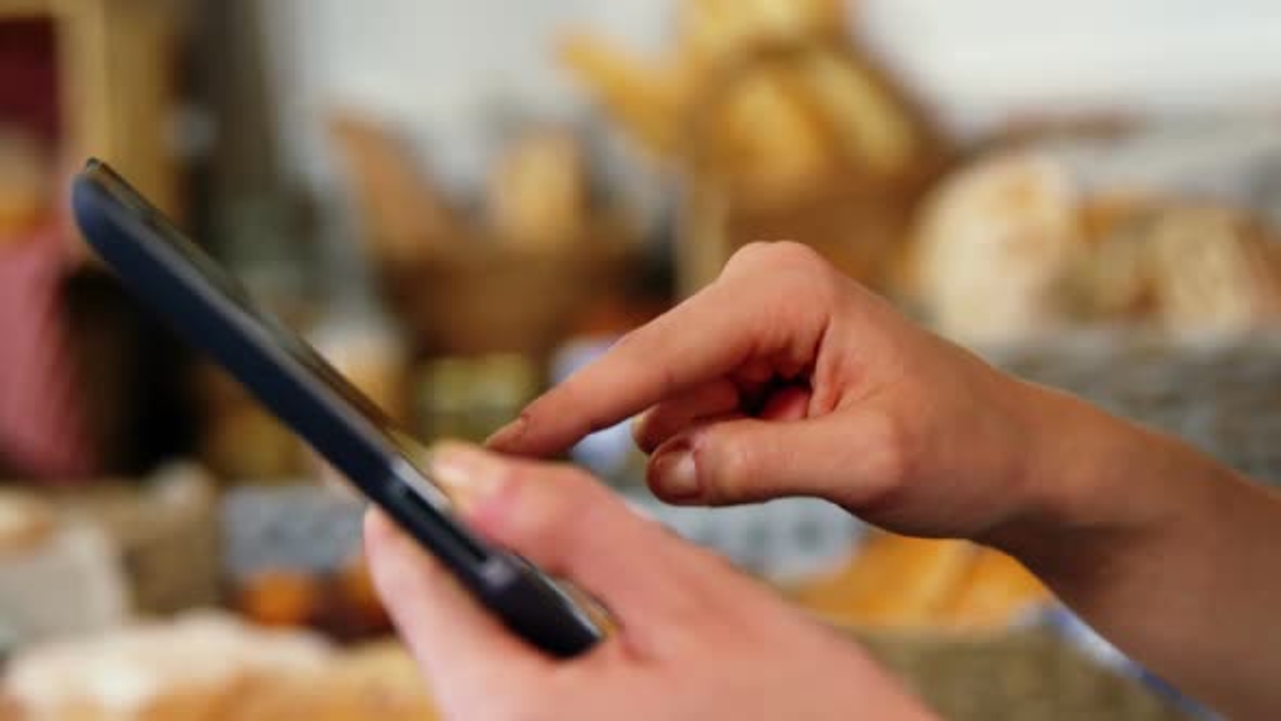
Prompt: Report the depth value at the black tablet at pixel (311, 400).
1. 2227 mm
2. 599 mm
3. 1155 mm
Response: 2.

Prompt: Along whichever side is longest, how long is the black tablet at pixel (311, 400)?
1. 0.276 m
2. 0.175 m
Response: 2.

